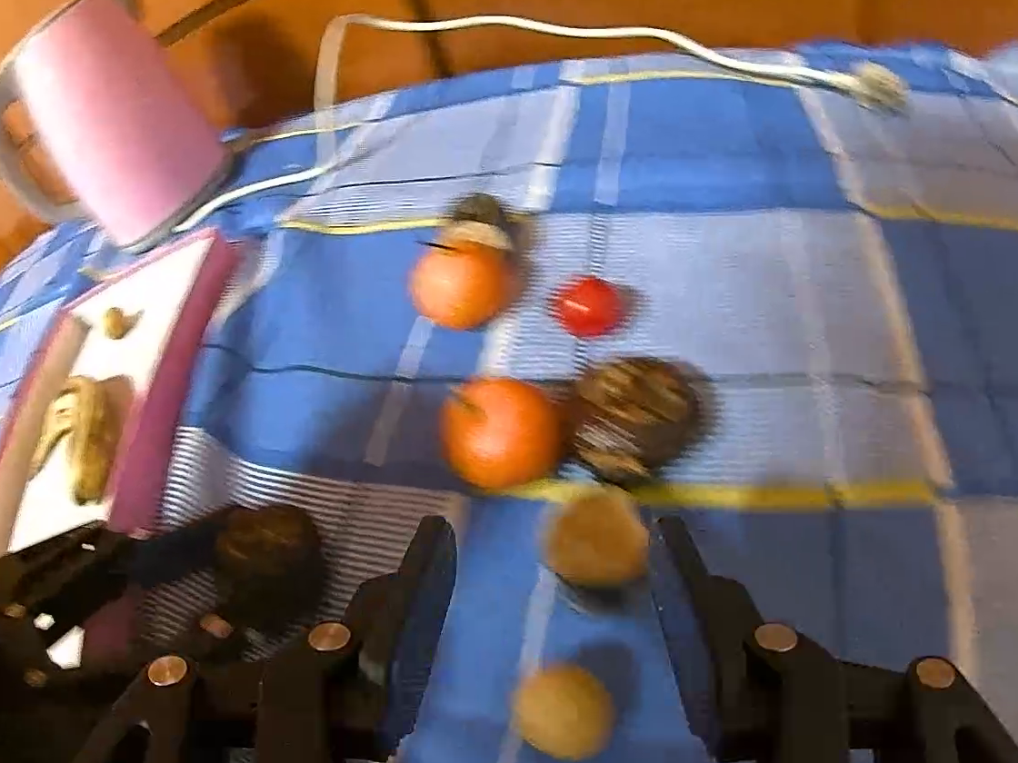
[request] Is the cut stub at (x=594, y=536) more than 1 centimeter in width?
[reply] yes
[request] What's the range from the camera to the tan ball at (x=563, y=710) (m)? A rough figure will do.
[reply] about 0.13 meters
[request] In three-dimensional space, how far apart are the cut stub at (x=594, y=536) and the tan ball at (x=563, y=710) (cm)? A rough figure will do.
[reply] about 5 centimeters
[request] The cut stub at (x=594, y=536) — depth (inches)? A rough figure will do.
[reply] about 6 inches
